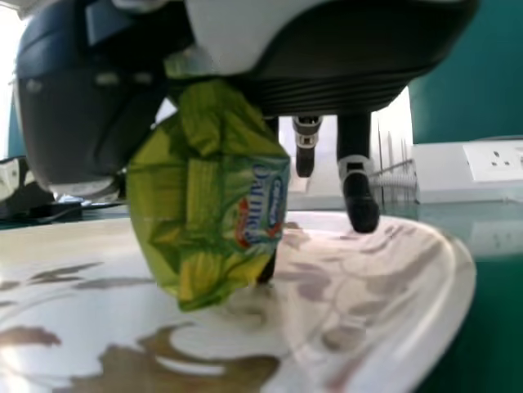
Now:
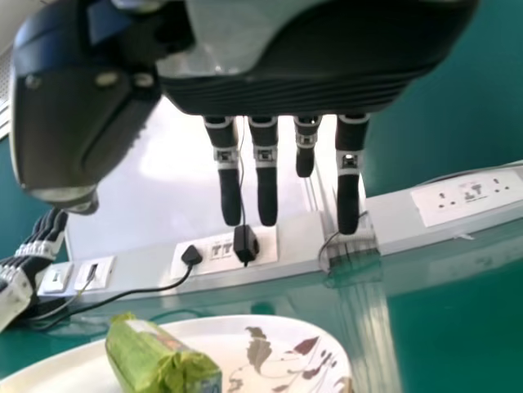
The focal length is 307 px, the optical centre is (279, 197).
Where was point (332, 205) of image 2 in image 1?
[375, 148]
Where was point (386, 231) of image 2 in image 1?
[429, 180]
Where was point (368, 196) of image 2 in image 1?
[416, 143]
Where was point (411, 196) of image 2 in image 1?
[463, 149]
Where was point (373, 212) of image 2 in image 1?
[418, 160]
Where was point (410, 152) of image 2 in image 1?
[468, 105]
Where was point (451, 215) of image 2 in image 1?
[503, 175]
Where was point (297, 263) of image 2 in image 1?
[327, 197]
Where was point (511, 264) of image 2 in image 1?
out of view
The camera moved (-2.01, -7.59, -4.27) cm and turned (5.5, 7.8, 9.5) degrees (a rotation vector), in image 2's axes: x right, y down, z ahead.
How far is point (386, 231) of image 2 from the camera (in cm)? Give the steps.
In image 1: (429, 180)
Lens distortion: too large to triangulate
Depth by eye ≈ 52.3 cm
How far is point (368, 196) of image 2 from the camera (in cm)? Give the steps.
In image 1: (416, 143)
Lens distortion: too large to triangulate
Depth by eye ≈ 60.6 cm
